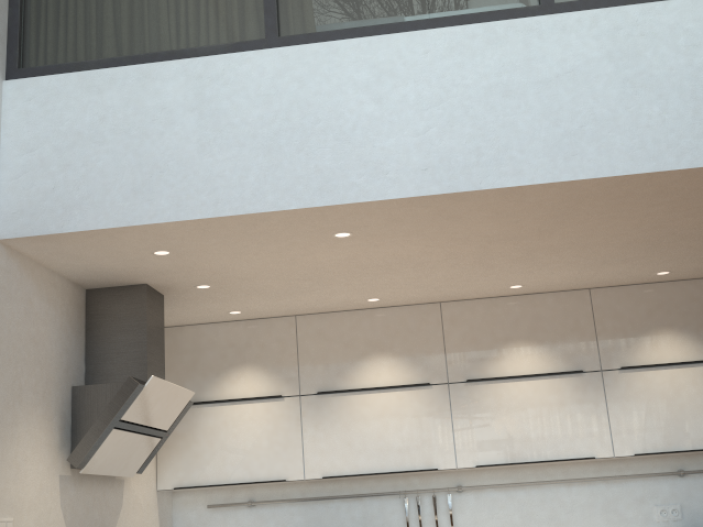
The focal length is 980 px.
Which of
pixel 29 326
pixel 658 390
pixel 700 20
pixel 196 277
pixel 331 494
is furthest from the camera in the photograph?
pixel 331 494

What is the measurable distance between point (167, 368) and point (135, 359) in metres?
1.14

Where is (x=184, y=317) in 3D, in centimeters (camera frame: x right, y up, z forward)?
(-97, -31, 567)

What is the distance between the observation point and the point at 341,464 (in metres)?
5.60

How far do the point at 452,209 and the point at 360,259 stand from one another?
31.5 inches

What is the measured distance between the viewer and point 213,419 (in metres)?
5.74

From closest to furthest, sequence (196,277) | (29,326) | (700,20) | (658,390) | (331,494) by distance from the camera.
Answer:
(700,20) → (29,326) → (196,277) → (658,390) → (331,494)

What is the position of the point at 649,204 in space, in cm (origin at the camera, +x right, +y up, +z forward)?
(124, 25, 407)

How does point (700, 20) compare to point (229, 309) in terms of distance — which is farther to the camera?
point (229, 309)

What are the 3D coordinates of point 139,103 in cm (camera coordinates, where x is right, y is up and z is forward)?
(-88, 66, 397)

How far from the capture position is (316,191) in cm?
379

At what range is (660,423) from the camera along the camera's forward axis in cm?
545

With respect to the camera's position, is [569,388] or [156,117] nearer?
[156,117]

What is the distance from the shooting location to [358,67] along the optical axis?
3898mm

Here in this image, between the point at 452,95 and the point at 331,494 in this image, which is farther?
the point at 331,494

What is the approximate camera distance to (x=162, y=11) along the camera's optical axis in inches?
162

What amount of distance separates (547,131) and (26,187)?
2.09 m

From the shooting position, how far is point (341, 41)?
3.93m

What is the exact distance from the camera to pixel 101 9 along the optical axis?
13.6 feet

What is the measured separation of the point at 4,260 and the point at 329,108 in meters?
1.46

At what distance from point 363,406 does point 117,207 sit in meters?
2.30

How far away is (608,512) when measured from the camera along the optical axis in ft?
18.6

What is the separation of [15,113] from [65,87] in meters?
0.23
